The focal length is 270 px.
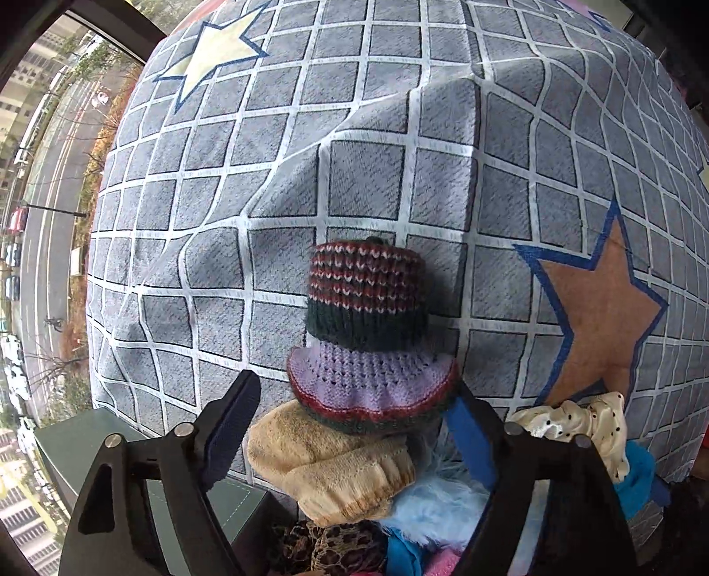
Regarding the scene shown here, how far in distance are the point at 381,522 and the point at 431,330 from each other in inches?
4.29

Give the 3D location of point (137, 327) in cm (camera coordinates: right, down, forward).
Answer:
(-14.3, 1.7, 14.4)

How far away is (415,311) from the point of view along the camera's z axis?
95 mm

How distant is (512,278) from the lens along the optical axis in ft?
0.390

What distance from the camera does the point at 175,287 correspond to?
13.6 cm

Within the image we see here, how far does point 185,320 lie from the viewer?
0.147 metres

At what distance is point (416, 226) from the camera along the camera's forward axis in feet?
0.406

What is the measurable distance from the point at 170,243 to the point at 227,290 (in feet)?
0.187

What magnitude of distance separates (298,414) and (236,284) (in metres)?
0.076

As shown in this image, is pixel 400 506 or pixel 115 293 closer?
pixel 400 506

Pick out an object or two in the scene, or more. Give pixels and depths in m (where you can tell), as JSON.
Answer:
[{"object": "grey checked blanket", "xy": [399, 133], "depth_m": 0.103}, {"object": "leopard-print scrunchie", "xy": [337, 550]}, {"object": "tan sock", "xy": [328, 461], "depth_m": 0.104}, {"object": "striped knitted hat", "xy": [368, 319], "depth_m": 0.091}, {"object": "window", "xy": [40, 222]}]

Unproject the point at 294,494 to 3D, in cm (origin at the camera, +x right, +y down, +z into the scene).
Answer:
(-2.6, 9.3, 10.7)

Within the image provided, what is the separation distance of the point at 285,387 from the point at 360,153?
0.125 m

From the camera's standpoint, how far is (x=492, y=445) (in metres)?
0.065

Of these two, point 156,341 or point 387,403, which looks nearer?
point 387,403

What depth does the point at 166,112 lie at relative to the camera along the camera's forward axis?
0.146 metres

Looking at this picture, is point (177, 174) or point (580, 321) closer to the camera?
point (580, 321)

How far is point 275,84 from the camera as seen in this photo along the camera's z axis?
13.2 centimetres
